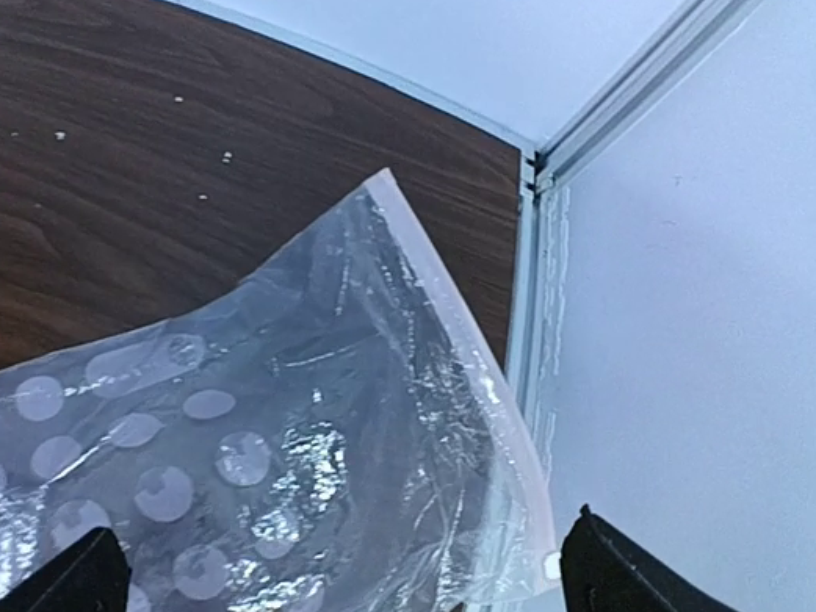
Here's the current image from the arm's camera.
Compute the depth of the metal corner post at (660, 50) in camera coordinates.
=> That's 0.32m.
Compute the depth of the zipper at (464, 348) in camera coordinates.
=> That's 0.27m.
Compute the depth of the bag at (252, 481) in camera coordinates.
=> That's 0.23m.
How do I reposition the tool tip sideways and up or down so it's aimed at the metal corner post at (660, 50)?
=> 0.24m to the right and 0.11m up, roughly.
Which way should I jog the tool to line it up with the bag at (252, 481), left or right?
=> I'm going with left.
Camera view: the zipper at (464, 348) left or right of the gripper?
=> It's right for the zipper at (464, 348).
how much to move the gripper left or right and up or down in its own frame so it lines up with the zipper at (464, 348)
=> It's 0.06m to the right and 0.06m down.
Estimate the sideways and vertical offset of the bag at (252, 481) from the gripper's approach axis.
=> It's 0.04m to the left and 0.10m down.
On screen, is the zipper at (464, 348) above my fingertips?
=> Yes.
